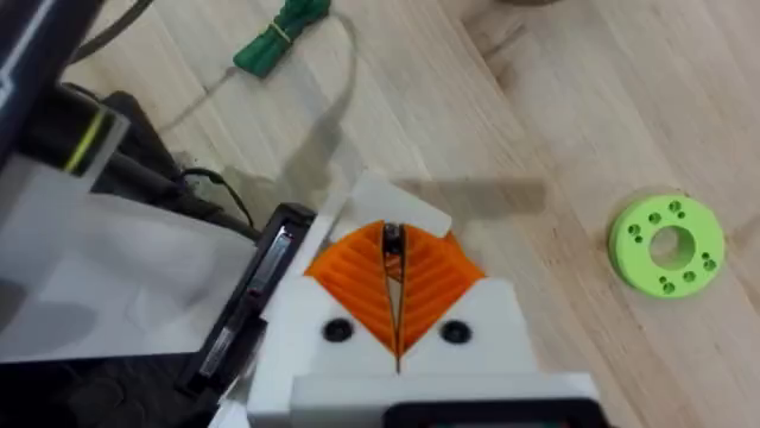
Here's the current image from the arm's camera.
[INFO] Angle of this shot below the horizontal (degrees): 85
